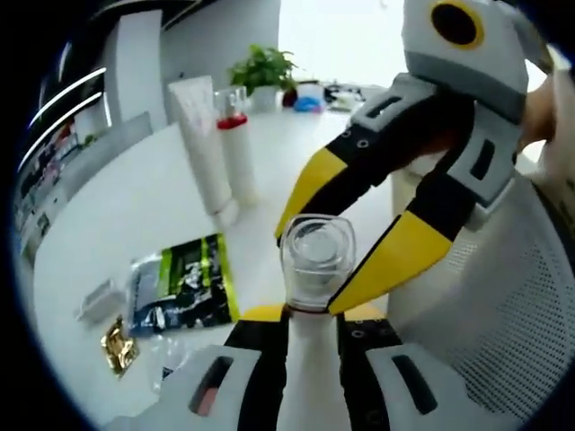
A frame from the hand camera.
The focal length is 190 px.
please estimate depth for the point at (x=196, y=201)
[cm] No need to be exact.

It's about 28 centimetres away.

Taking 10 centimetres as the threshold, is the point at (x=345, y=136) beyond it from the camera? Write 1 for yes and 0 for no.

0

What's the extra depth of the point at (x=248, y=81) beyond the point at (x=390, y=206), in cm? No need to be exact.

by 40 centimetres

